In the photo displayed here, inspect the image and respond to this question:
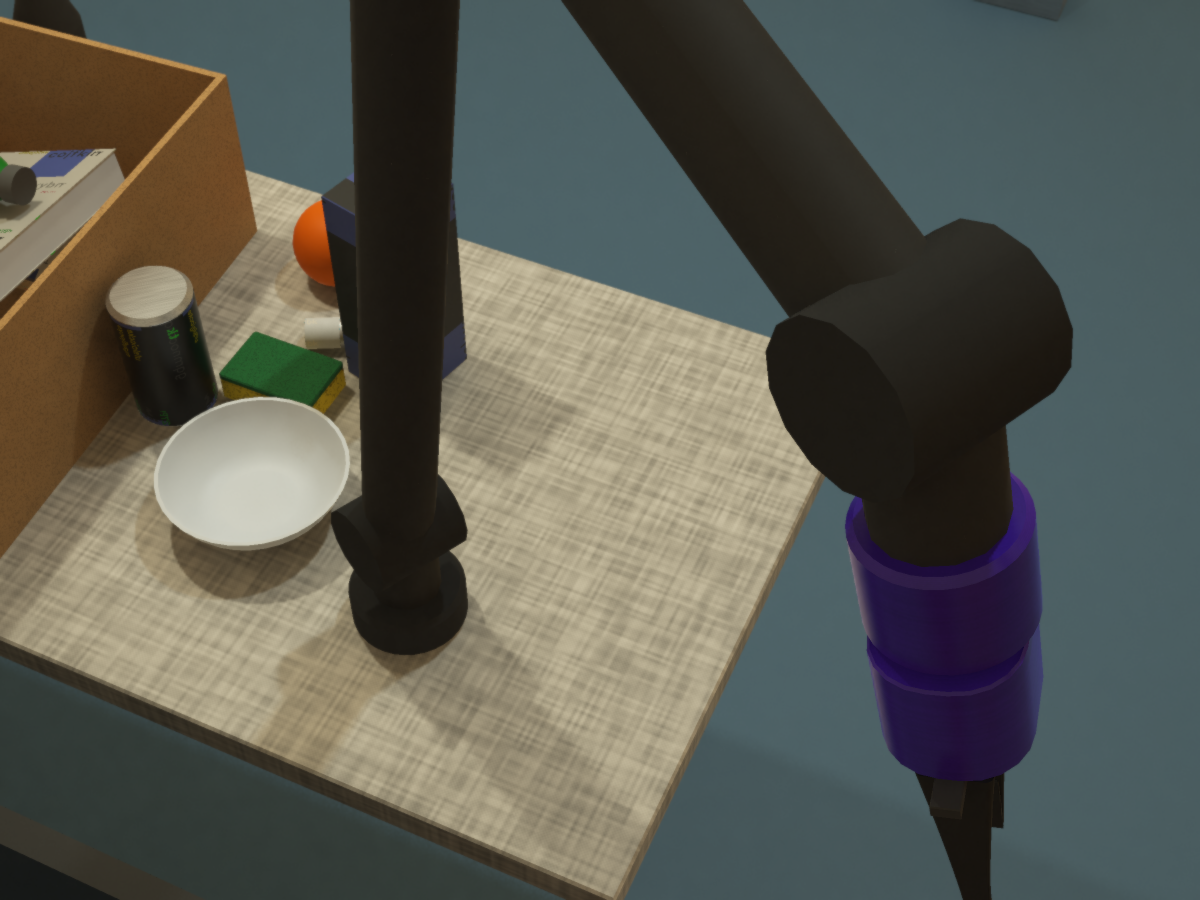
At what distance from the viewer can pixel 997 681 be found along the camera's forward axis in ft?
1.87

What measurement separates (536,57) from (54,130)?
4.878 feet

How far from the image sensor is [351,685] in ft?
3.85

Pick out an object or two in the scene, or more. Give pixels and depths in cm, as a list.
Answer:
- can (162, 344): 125.7 cm
- bowl (252, 473): 129.5 cm

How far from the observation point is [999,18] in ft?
9.67

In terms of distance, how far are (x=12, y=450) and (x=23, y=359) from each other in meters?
0.07

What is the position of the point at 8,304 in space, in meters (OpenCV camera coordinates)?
(-0.508, -0.125, 1.417)

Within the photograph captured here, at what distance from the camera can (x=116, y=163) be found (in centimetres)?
137.1

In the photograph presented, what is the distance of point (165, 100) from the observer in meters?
1.40

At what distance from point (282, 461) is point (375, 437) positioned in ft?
1.02

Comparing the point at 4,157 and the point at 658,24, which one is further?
the point at 4,157

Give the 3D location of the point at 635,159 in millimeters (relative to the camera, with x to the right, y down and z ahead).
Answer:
(58, -472, 2685)

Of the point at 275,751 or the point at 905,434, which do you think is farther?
the point at 275,751

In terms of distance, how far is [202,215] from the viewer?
138.4 centimetres

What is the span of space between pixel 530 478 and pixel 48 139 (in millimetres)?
571

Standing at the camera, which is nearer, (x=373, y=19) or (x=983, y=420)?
(x=983, y=420)

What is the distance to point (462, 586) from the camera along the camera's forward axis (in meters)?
1.19

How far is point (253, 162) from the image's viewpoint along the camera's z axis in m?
2.67
